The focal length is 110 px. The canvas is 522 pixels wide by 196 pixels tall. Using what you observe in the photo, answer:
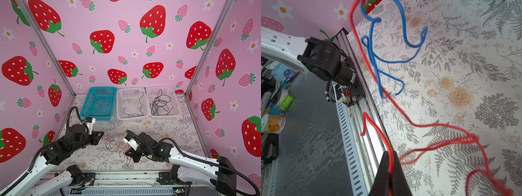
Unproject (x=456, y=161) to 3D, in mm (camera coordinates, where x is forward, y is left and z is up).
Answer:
(201, -117, -107)

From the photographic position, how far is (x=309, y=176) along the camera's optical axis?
34.0cm

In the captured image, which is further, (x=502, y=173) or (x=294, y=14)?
(x=294, y=14)

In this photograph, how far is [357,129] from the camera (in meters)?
0.314

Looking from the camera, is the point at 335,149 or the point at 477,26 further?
the point at 335,149

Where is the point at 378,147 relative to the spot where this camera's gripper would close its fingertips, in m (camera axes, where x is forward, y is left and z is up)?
(0.179, 0.030, -0.066)

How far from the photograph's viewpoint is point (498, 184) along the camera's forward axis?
0.565ft

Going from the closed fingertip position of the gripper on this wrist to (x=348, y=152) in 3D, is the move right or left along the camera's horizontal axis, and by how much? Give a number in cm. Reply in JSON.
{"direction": "left", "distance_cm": 11.8}

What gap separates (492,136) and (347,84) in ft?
1.253

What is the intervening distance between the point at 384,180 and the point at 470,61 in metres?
0.277

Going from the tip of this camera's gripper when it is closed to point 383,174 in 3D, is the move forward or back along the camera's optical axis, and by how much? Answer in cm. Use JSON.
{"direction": "back", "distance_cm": 2.6}

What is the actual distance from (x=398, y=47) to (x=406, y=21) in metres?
0.100

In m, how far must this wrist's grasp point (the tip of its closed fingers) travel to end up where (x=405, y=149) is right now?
0.164

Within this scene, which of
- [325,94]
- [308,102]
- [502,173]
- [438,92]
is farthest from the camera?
[308,102]

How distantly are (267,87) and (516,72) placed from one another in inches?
53.72

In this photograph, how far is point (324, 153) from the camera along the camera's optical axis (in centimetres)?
34.2

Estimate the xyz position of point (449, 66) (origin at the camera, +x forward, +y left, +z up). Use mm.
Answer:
(258, -135, 69)

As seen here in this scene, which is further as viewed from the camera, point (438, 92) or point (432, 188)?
point (438, 92)

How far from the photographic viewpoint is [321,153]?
0.347m

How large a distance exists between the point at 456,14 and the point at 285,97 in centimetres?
77.7

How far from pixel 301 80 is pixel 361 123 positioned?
0.483 meters

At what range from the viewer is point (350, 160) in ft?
0.970

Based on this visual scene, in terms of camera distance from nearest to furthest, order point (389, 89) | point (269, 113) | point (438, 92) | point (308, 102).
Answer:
point (438, 92) < point (389, 89) < point (308, 102) < point (269, 113)

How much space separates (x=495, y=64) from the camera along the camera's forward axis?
22.1 centimetres

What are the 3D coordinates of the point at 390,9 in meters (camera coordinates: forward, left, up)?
(0.426, 0.006, 0.328)

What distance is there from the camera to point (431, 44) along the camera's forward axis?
0.297 metres

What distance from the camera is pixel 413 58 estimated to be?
1.011 feet
